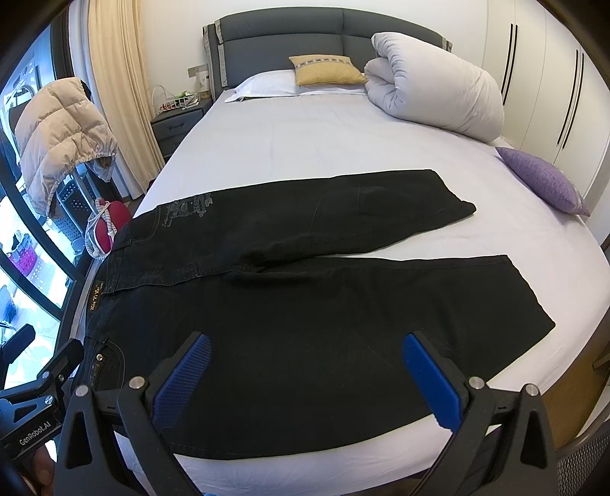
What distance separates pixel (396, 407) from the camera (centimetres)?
22.1

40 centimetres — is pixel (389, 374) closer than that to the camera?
yes

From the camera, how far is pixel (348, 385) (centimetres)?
24.0

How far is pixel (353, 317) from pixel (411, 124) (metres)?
1.025

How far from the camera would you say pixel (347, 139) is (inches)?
27.6

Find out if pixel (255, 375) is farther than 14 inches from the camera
no

